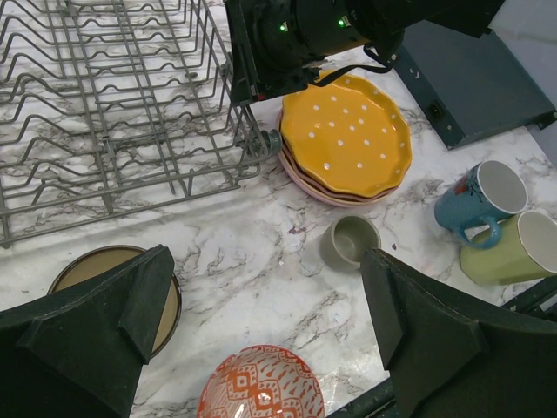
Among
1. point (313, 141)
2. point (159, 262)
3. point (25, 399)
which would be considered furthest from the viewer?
point (313, 141)

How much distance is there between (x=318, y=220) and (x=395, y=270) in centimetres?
35.3

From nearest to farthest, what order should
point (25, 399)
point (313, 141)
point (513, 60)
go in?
point (25, 399), point (313, 141), point (513, 60)

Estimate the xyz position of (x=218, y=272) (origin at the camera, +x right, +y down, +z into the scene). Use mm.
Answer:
(-74, 69, 399)

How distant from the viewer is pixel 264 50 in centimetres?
29.7

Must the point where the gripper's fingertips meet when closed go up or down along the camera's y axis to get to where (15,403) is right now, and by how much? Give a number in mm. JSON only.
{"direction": "down", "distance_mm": 19}

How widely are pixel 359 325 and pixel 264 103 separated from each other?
346 mm

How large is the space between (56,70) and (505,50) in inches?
32.81

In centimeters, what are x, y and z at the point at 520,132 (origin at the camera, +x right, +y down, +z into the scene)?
(49.0, -16.5, 69.0)

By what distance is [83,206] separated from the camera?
38.4cm

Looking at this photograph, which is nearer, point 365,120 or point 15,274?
point 15,274

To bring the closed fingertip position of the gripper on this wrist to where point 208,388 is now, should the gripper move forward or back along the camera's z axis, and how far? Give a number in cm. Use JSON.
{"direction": "forward", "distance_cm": 15.1}

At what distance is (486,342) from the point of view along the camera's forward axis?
63mm

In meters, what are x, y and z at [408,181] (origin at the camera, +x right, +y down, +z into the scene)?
(0.203, -0.051, 0.544)

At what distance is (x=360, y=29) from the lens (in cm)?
22.7

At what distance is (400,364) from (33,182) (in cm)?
42.4

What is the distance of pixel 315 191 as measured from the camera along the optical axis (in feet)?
1.450

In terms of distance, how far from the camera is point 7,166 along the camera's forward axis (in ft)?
1.230

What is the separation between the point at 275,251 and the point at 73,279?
220mm

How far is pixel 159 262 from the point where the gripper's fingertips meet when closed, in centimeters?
4.4

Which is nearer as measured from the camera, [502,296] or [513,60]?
[502,296]

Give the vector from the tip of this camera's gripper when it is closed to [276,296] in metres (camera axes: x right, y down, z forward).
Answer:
(0.001, 0.080, 0.258)

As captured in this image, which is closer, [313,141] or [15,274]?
[15,274]

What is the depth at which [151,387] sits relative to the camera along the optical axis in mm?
335

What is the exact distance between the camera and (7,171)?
0.374m

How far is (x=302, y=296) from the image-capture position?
0.417 metres

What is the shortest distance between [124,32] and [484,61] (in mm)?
660
